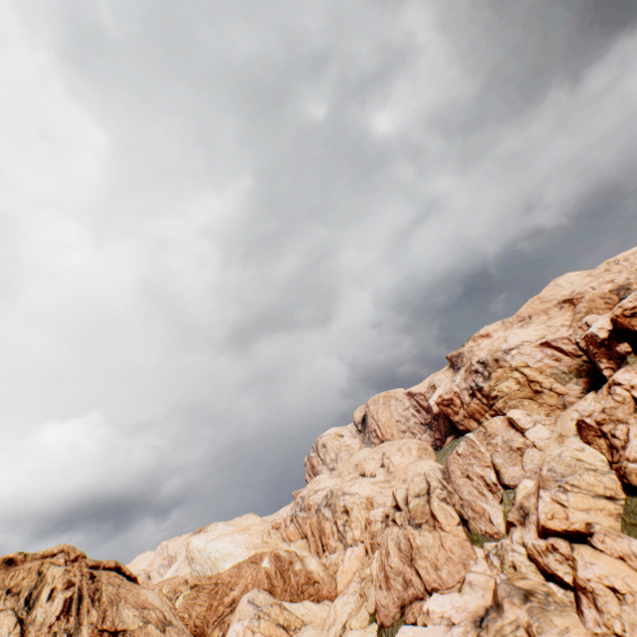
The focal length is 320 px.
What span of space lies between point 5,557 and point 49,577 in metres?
8.05

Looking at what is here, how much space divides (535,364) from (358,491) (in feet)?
180

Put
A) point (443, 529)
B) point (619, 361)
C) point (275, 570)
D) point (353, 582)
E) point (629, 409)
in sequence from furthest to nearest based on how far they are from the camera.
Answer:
1. point (353, 582)
2. point (275, 570)
3. point (443, 529)
4. point (619, 361)
5. point (629, 409)

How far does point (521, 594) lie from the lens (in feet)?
69.1

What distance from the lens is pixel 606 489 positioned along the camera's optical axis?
22078 millimetres

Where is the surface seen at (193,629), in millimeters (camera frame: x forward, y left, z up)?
(41781, 16386, -40802)

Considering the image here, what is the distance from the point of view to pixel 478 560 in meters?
26.8

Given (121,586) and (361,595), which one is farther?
(121,586)

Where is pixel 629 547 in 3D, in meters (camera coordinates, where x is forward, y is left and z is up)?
(19.22, -18.77, -13.84)

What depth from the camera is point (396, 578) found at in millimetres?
29734

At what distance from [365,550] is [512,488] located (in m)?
40.8

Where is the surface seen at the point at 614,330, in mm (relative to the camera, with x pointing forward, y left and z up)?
(27453, -25523, -1072)

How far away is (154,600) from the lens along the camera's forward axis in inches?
1602

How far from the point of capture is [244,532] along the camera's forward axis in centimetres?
6119

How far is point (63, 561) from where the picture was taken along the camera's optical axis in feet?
127

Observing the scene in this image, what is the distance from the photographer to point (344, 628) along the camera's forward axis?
35.4m

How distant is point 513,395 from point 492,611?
2018 centimetres

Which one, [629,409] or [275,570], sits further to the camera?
[275,570]

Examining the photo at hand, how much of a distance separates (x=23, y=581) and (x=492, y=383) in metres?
55.4

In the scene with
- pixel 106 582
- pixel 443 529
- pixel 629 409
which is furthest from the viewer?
pixel 106 582

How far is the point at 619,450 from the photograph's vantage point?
22.8 metres

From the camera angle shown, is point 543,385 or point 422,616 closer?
point 422,616

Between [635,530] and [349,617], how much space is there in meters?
30.2
